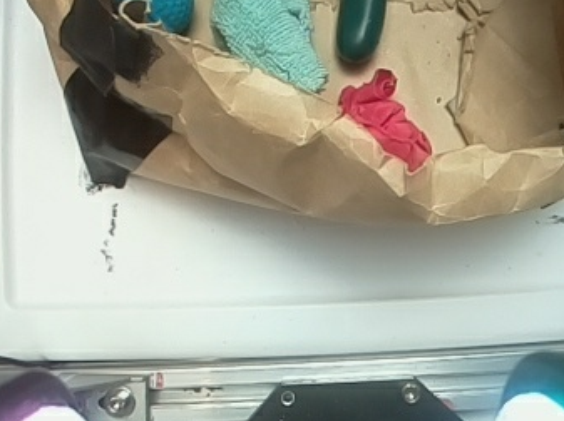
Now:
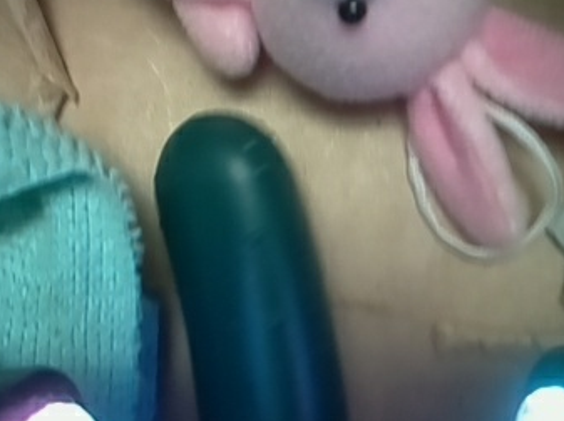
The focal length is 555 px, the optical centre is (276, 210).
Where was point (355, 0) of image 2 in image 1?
out of view
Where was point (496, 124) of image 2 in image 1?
out of view
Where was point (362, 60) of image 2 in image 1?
out of view
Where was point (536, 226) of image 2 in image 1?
out of view
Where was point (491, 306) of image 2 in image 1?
out of view
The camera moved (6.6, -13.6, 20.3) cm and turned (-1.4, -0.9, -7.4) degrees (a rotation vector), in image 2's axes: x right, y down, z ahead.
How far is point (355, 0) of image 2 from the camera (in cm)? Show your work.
In image 1: out of view, so can't triangulate
Depth by eye ≈ 7.4 cm
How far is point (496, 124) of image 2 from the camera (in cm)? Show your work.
In image 1: out of view, so can't triangulate
Depth by eye ≈ 9.5 cm
